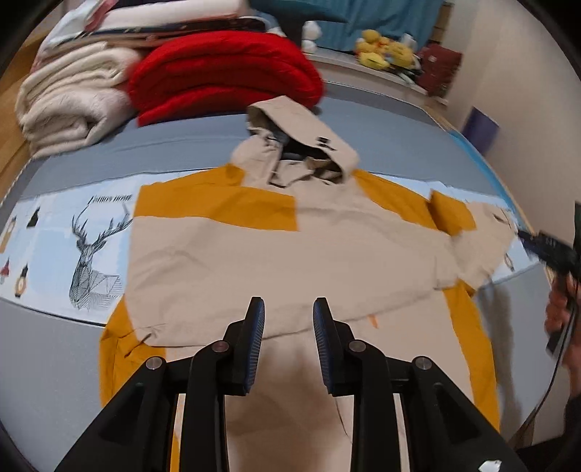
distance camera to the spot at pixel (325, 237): 33.6 cm
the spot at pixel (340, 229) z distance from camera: 35.1 cm
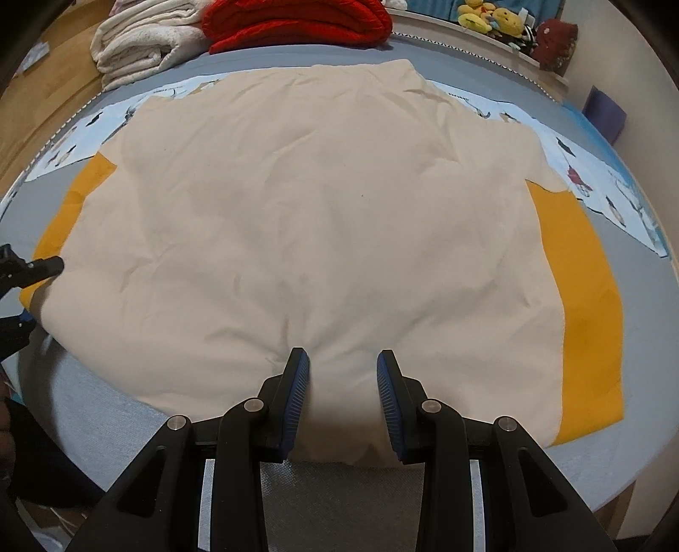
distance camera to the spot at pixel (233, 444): 6.0 cm
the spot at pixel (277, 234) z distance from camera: 15.4 cm
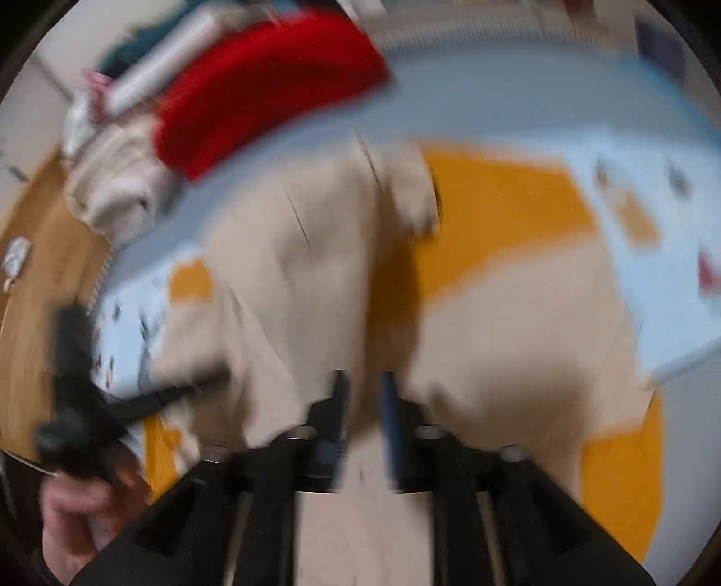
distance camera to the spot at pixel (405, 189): 25.8 cm
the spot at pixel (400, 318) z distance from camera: 23.1 cm
